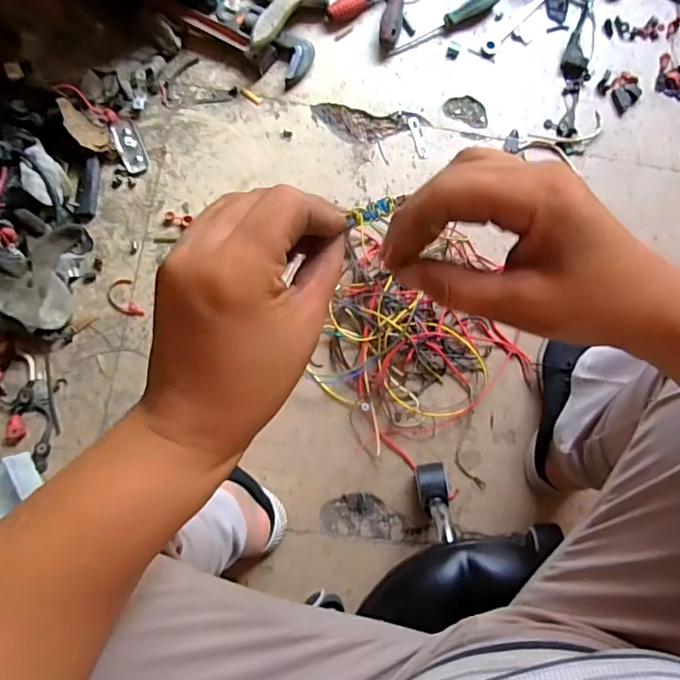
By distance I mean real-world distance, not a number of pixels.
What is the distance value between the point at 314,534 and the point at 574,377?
0.40m

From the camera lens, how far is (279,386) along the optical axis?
228 mm

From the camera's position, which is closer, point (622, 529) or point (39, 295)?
point (622, 529)

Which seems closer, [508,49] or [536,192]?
[536,192]

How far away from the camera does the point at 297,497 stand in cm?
69.5

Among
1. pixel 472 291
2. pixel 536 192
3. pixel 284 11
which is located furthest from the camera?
pixel 284 11

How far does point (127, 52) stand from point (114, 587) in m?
0.77

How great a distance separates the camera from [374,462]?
0.68 meters

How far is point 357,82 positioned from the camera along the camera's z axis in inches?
28.38

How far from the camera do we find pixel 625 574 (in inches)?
13.91

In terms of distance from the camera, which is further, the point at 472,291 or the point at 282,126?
the point at 282,126

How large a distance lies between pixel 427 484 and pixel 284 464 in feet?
0.64

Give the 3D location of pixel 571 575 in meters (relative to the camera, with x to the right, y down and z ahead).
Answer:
(0.189, 0.189, 0.392)

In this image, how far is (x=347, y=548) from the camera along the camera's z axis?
69.4cm

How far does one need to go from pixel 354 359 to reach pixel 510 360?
0.726 ft

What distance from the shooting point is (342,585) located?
27.22 inches

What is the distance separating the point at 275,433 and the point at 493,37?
68.6 cm

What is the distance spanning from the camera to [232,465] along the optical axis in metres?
0.23

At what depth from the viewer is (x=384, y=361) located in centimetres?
67.5

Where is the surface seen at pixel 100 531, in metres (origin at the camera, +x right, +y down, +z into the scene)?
(-0.086, 0.069, 0.204)

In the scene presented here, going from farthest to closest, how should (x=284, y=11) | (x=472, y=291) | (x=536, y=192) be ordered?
1. (x=284, y=11)
2. (x=472, y=291)
3. (x=536, y=192)

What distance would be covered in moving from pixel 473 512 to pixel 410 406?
176 mm

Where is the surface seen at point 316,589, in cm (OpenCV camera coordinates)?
(-2.3, 32.4, 69.0)
